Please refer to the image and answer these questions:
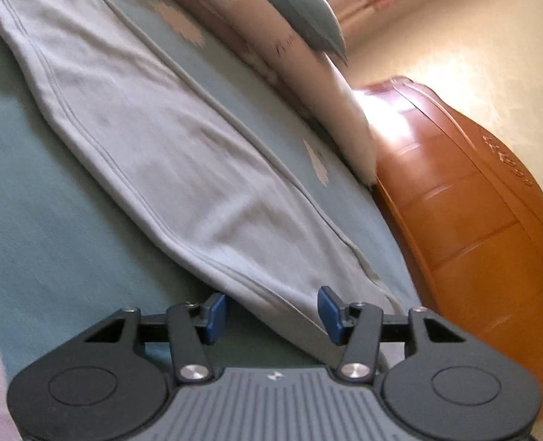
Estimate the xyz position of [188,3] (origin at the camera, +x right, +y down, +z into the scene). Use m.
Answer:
(-0.190, -0.493, 0.456)

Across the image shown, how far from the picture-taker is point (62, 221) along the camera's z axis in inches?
3.70

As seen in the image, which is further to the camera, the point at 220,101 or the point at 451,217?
the point at 451,217

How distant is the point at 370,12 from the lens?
1.644 metres

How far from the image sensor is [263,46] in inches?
22.46

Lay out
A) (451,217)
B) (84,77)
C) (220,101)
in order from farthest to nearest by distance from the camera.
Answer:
(451,217), (220,101), (84,77)

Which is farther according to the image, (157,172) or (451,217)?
(451,217)

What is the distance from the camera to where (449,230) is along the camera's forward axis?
79.7cm

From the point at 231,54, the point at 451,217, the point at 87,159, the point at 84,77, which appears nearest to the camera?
the point at 87,159

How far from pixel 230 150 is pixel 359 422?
0.251 m

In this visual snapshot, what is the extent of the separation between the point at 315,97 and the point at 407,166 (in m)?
0.554

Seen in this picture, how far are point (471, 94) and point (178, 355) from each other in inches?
65.72

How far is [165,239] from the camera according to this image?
0.136 metres

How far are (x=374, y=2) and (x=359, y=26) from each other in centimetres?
26.9

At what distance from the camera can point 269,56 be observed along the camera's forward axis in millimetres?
596

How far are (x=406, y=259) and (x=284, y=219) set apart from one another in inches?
28.74

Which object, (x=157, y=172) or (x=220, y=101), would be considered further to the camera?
(x=220, y=101)

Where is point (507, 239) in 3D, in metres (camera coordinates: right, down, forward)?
(0.776, 0.059, 0.654)

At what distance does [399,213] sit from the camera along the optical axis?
0.946 meters

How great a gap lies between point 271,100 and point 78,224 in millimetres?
532

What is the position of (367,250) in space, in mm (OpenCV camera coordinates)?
(177, 56, 484)

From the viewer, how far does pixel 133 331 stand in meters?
0.075

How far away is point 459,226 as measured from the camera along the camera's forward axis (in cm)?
78.2
